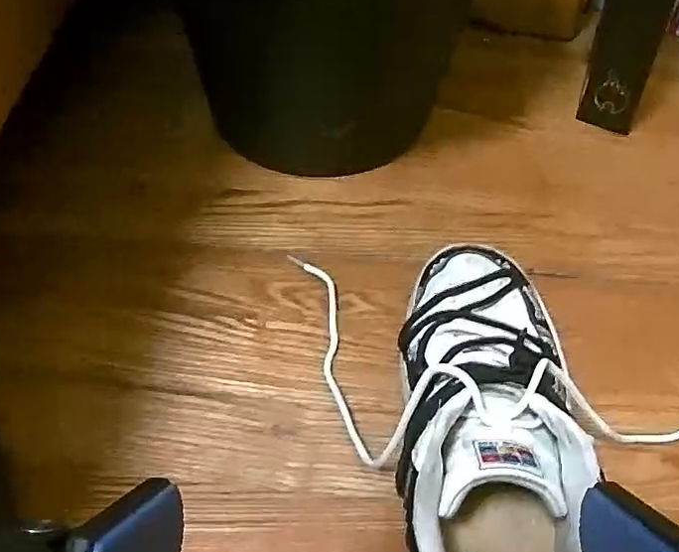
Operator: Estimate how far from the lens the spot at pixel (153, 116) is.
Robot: The picture puts the spot at pixel (153, 116) at a depth of 631 mm.
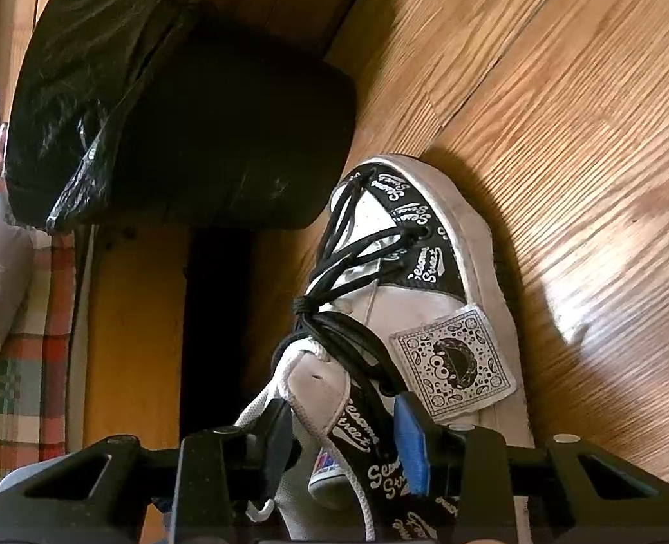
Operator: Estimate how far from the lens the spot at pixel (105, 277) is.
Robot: The picture puts the spot at pixel (105, 277) at a depth of 546 mm.
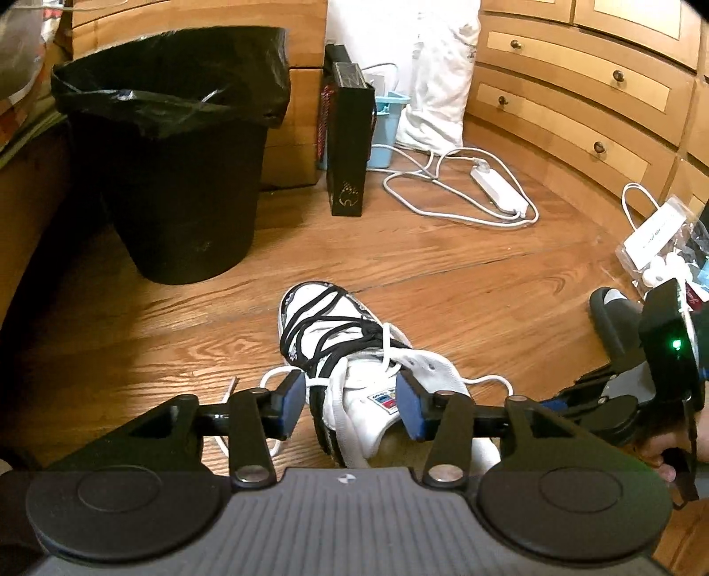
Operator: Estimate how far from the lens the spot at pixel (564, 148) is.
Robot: The picture puts the spot at pixel (564, 148) at a depth of 707 mm.
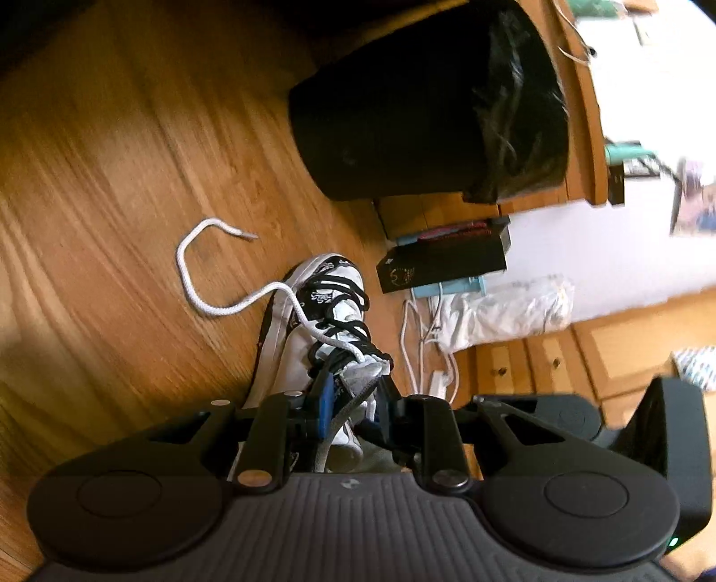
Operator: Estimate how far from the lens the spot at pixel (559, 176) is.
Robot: The picture puts the spot at pixel (559, 176) at a depth of 300 mm.
